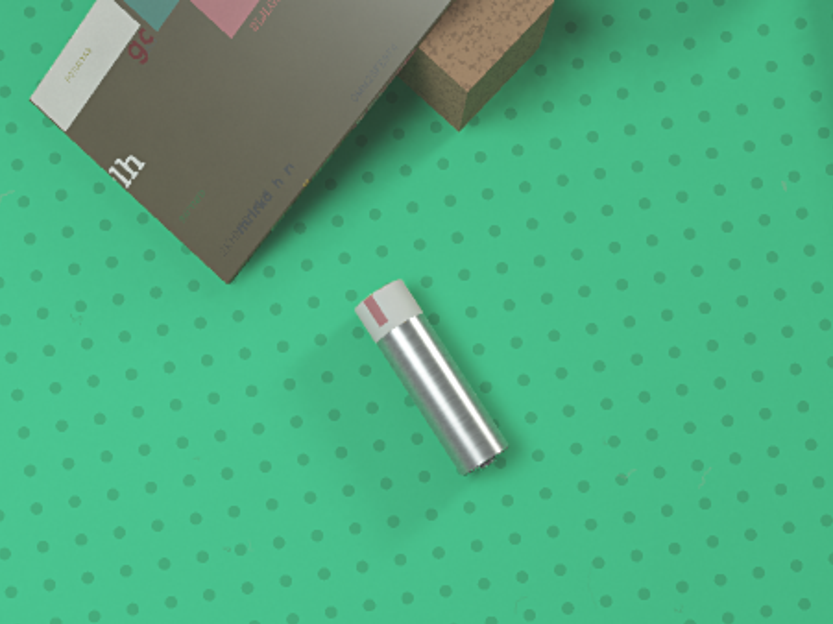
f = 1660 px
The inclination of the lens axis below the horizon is 81°.
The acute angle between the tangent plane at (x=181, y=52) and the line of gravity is 63°.
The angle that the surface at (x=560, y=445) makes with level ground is 0°.
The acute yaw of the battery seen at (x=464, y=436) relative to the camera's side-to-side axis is 57°.
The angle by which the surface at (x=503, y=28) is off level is 0°.
